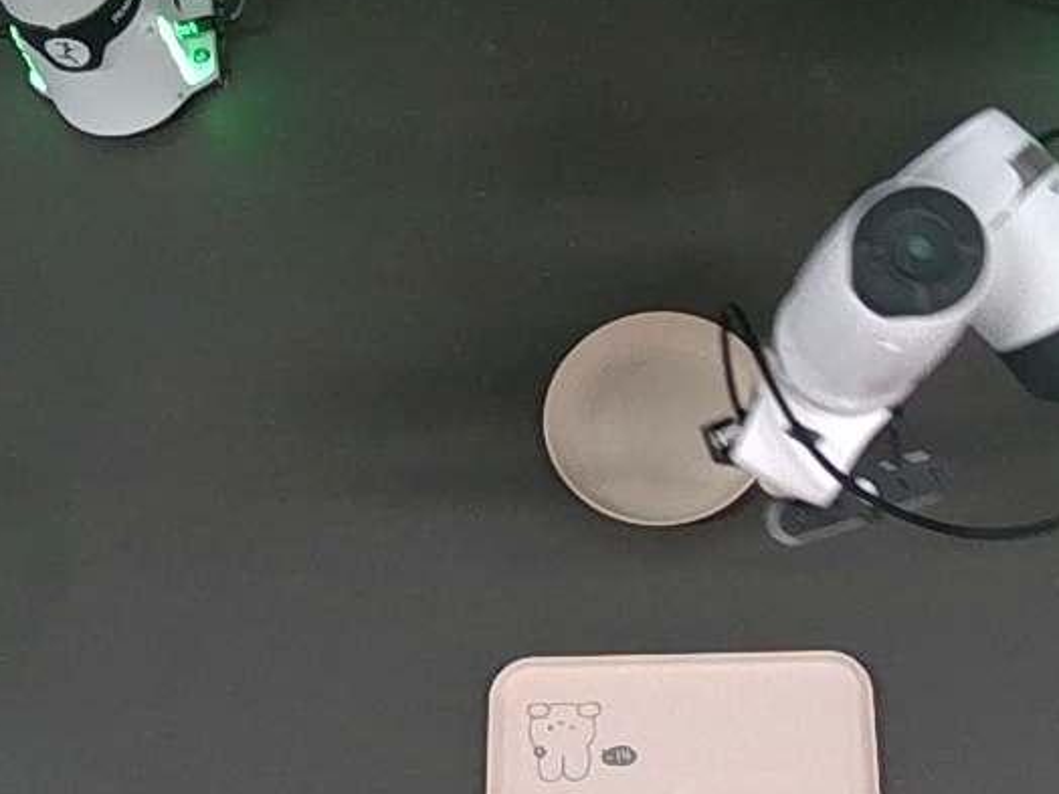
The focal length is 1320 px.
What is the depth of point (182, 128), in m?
1.27
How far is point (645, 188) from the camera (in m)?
1.21
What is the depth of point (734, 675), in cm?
105.5
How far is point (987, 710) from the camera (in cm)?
104.0
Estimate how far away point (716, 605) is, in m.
1.08
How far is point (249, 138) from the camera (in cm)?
126.1
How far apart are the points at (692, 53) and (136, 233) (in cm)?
55.1
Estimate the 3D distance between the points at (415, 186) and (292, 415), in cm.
25.2
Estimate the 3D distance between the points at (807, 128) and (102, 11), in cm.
63.6
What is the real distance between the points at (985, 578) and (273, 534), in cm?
59.5
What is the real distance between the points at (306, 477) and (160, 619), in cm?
16.8
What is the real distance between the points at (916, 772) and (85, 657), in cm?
68.0
